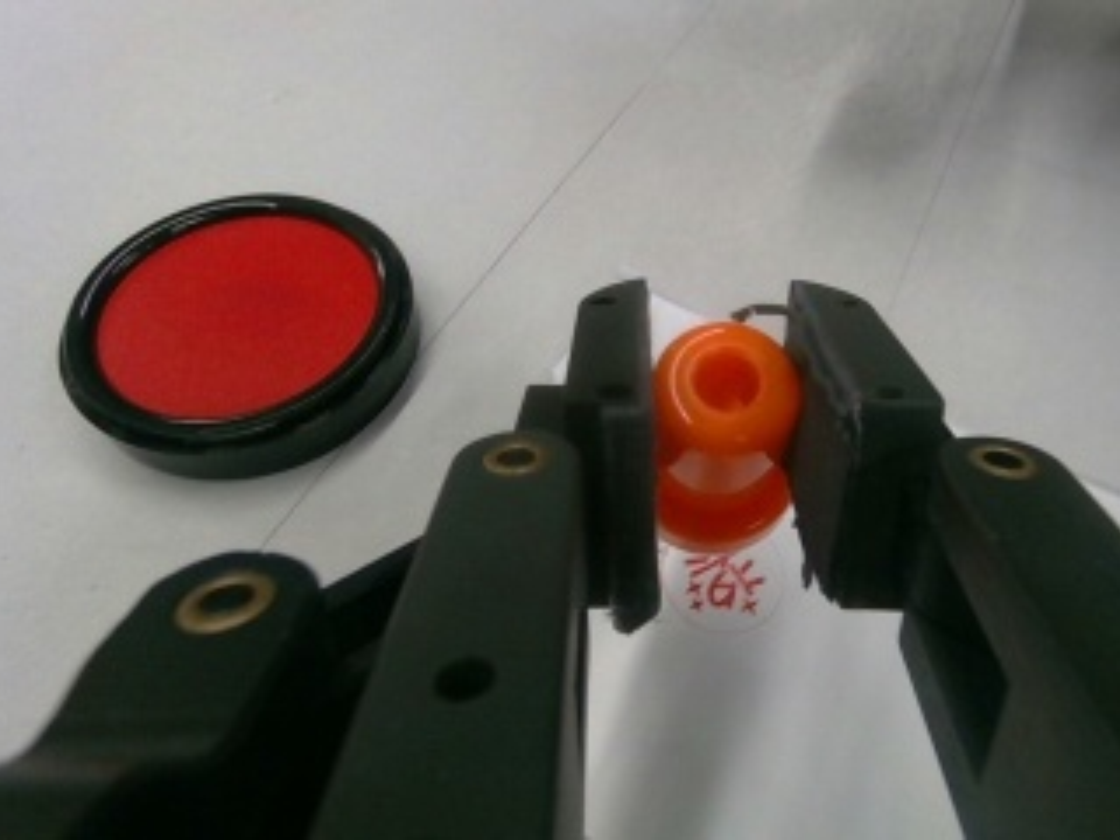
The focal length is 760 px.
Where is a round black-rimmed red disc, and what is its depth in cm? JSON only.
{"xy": [239, 330], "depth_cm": 15.5}
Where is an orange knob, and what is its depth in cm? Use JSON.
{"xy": [722, 372], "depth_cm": 10.2}
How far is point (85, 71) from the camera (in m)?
0.214
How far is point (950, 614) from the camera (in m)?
0.075
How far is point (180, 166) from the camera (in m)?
0.196
